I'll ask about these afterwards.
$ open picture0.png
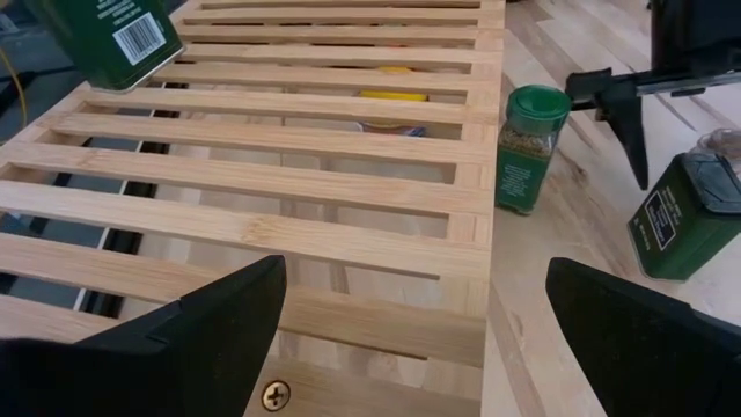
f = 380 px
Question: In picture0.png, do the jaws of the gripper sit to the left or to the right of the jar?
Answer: left

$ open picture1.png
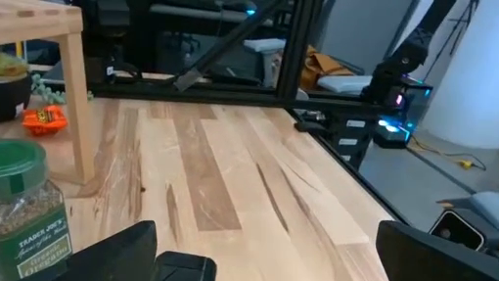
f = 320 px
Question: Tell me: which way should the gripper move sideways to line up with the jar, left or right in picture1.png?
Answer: left

